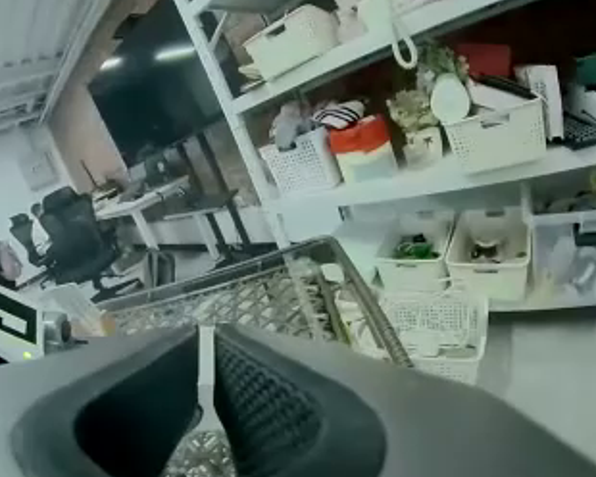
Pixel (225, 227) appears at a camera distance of 2.326 m.
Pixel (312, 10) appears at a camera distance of 0.696 m.
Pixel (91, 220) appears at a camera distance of 2.036 m.
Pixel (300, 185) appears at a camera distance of 1.067 m.
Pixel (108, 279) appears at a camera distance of 2.315 m.
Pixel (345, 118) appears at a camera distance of 0.961 m.
